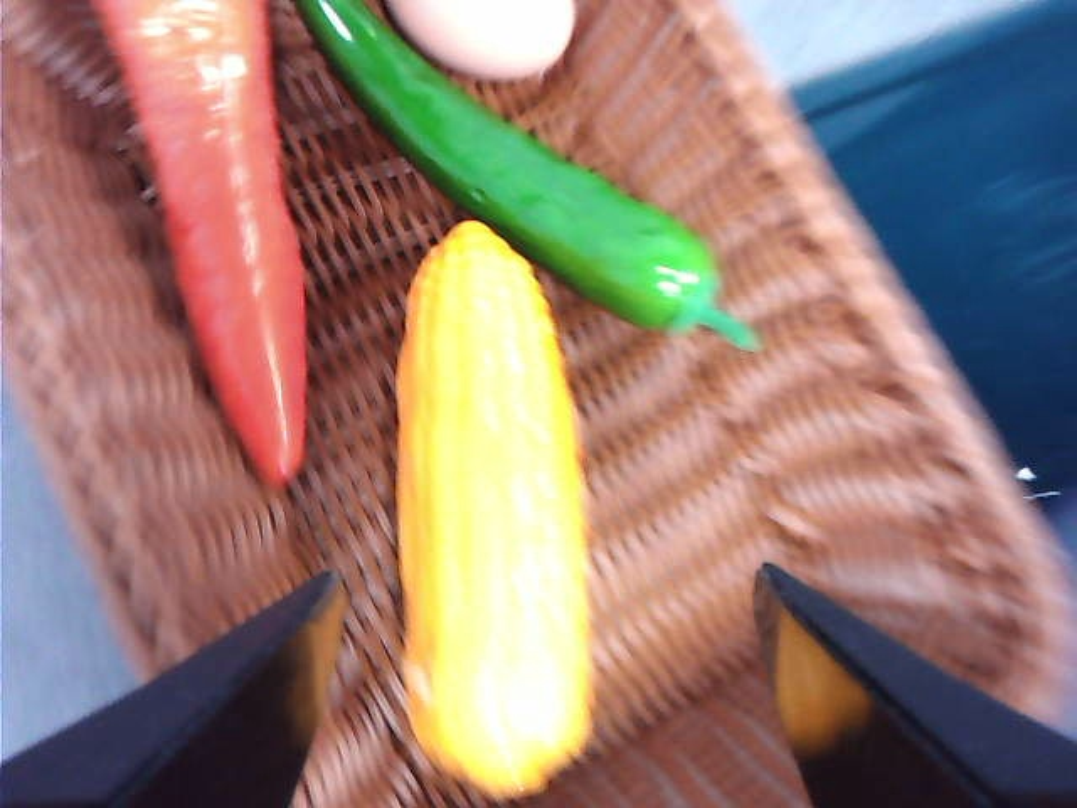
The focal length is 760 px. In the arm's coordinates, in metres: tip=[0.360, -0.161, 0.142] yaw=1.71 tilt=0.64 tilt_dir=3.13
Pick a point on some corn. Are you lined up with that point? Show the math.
Corn: pixel (490, 524)
Spot straight below the gripper: (530, 598)
Offset right in the image ≈ -0.010 m
Offset up in the image ≈ 0.018 m
Image right, in the arm's axes = (cos(yaw), sin(yaw)) = (cos(1.71), sin(1.71)) = (-0.139, 0.990)
Image up, in the arm's axes = (-sin(yaw), cos(yaw)) = (-0.990, -0.139)
Move = offset right · image right + offset up · image up = -0.010 · (-0.139, 0.990) + 0.018 · (-0.990, -0.139) = (-0.016, -0.012) m
Target = tip + move = (0.360, -0.161) + (-0.016, -0.012) = (0.344, -0.173) m
Distance to move = √((-0.016)² + (-0.012)²) = 0.02000 m
Lined up (within 0.02 m)? 0.02000 ≥ 0.02, so no
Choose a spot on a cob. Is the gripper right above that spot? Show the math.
Cob: pixel (539, 675)
Spot straight below the gripper: (530, 598)
Offset right in the image ≈ 0.003 m
Offset up in the image ≈ -0.017 m
Image right, in the arm's axes = (cos(yaw), sin(yaw)) = (cos(1.71), sin(1.71)) = (-0.139, 0.990)
Image up, in the arm's axes = (-sin(yaw), cos(yaw)) = (-0.990, -0.139)
Move = offset right · image right + offset up · image up = 0.003 · (-0.139, 0.990) + (-0.017) · (-0.990, -0.139) = (0.016, 0.005) m
Target = tip + move = (0.360, -0.161) + (0.016, 0.005) = (0.376, -0.156) m
Distance to move = √(0.016² + 0.005²) = 0.017 m
Lined up (within 0.02 m)? 0.017 < 0.02, so yes
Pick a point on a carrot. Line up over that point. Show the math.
Carrot: pixel (228, 236)
Spot straight below the gripper: (530, 598)
Offset right in the image ≈ -0.078 m
Offset up in the image ≈ 0.092 m
Image right, in the arm's axes = (cos(yaw), sin(yaw)) = (cos(1.71), sin(1.71)) = (-0.139, 0.990)
Image up, in the arm's axes = (-sin(yaw), cos(yaw)) = (-0.990, -0.139)
Move = offset right · image right + offset up · image up = -0.078 · (-0.139, 0.990) + 0.092 · (-0.990, -0.139) = (-0.080, -0.090) m
Target = tip + move = (0.360, -0.161) + (-0.080, -0.090) = (0.280, -0.251) m
Distance to move = √((-0.080)² + (-0.090)²) = 0.120 m
Lined up already (within 0.02 m)? 0.120 ≥ 0.02, so no
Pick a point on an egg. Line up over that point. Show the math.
Egg: pixel (485, 26)
Spot straight below the gripper: (530, 598)
Offset right in the image ≈ -0.013 m
Offset up in the image ≈ 0.166 m
Image right, in the arm's axes = (cos(yaw), sin(yaw)) = (cos(1.71), sin(1.71)) = (-0.139, 0.990)
Image up, in the arm's axes = (-sin(yaw), cos(yaw)) = (-0.990, -0.139)
Move = offset right · image right + offset up · image up = -0.013 · (-0.139, 0.990) + 0.166 · (-0.990, -0.139) = (-0.163, -0.036) m
Target = tip + move = (0.360, -0.161) + (-0.163, -0.036) = (0.197, -0.197) m
Distance to move = √((-0.163)² + (-0.036)²) = 0.167 m
Lined up already (within 0.02 m)? 0.167 ≥ 0.02, so no
